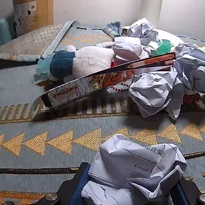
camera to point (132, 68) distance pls 17.2 centimetres
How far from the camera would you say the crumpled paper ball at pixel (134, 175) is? 9.0 centimetres
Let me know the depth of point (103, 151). 10.7 centimetres
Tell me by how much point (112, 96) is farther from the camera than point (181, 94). 3.7 centimetres
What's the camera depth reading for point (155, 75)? 15.3 centimetres
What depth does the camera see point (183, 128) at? 15.7 centimetres
